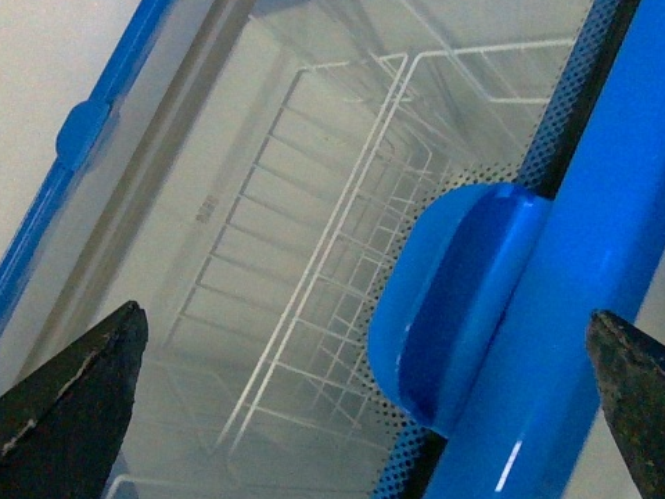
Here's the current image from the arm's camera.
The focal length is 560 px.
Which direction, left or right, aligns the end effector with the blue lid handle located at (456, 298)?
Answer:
right
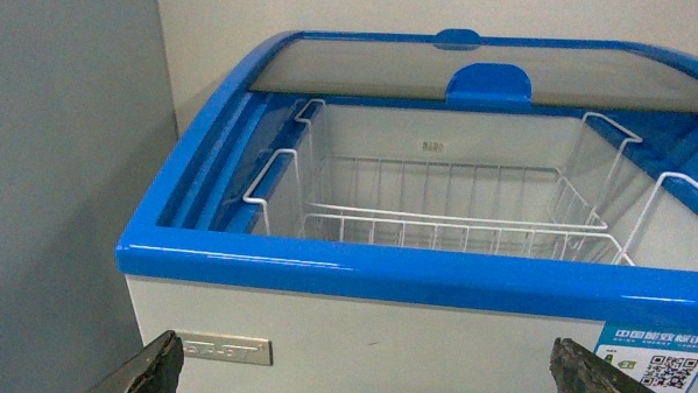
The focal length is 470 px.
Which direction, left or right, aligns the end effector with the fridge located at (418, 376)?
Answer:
right
